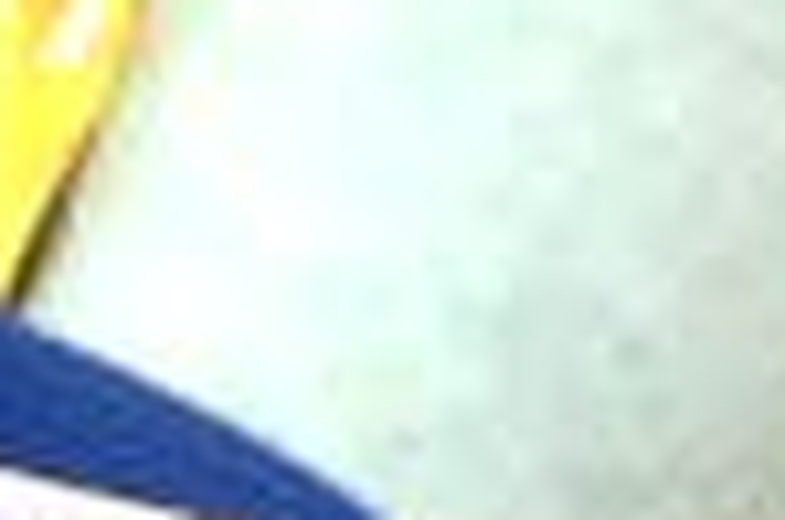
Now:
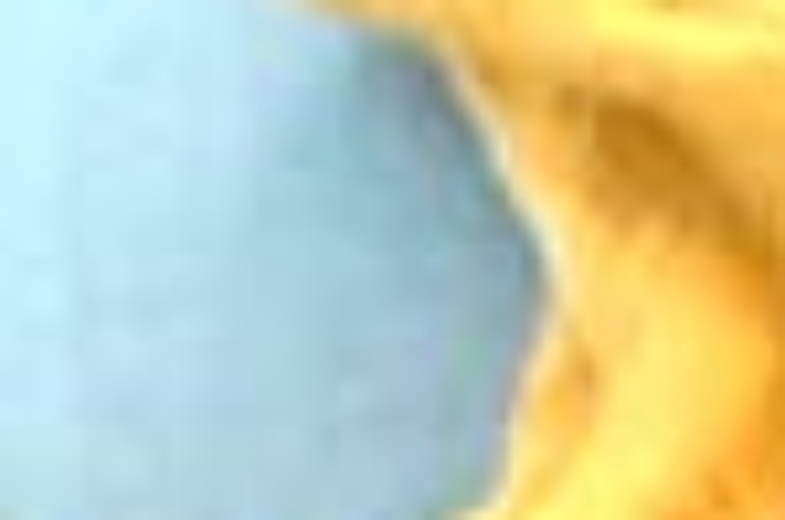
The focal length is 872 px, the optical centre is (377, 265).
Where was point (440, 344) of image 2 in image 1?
out of view
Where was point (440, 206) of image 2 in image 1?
out of view
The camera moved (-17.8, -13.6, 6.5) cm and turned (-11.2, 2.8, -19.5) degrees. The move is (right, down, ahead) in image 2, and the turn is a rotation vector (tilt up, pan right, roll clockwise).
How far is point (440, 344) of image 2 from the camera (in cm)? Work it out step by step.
Same point in image 1: out of view, so can't triangulate
Estimated depth ≈ 19.9 cm
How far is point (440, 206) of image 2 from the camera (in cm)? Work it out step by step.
Same point in image 1: out of view, so can't triangulate
Estimated depth ≈ 21.0 cm
